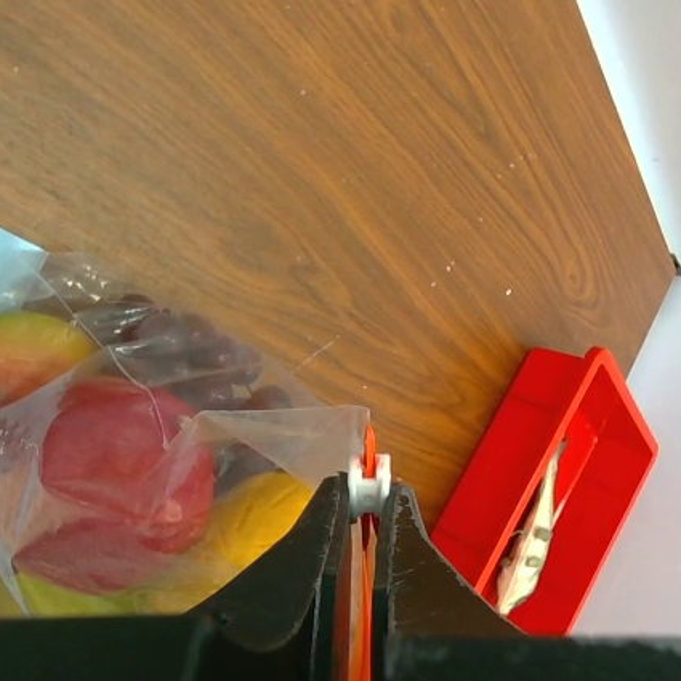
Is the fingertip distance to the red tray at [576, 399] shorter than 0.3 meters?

no

